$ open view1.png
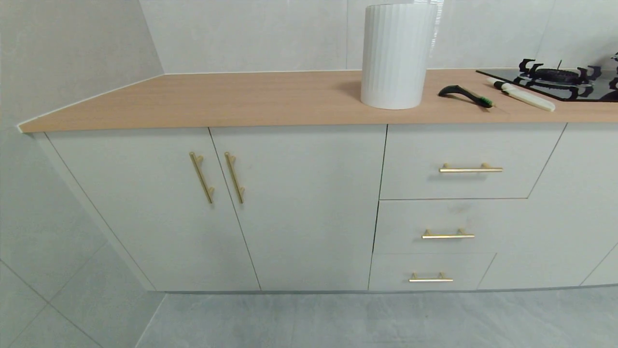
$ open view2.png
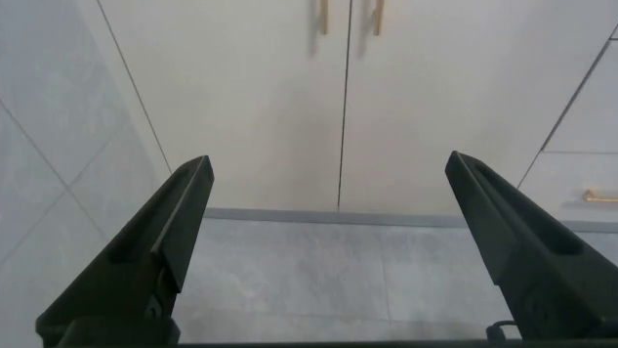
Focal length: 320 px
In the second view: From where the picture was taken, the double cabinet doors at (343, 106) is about 58.6cm away.
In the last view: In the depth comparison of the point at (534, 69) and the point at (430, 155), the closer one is the point at (534, 69).
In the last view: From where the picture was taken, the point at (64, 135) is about 47.4cm away.
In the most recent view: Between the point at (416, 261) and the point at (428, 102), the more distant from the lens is the point at (416, 261).
